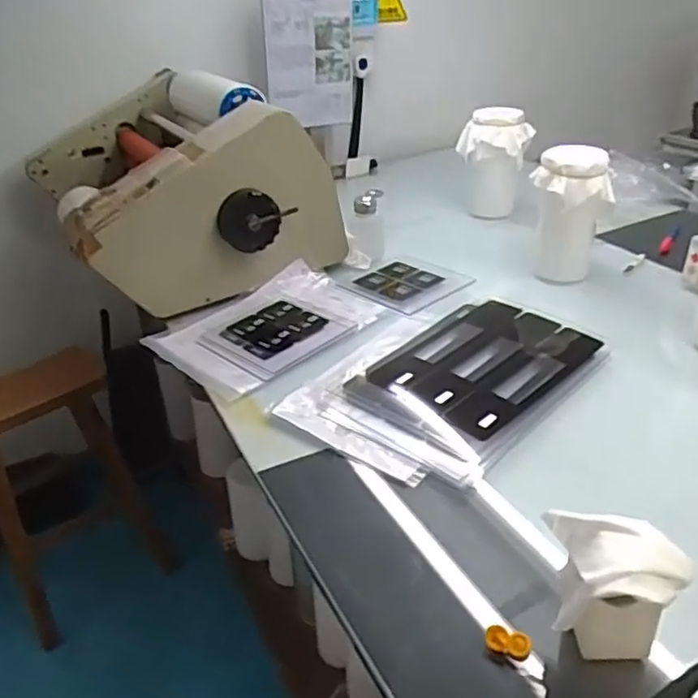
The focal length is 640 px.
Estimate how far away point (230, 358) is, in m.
0.992
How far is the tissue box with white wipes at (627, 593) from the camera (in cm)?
48.7
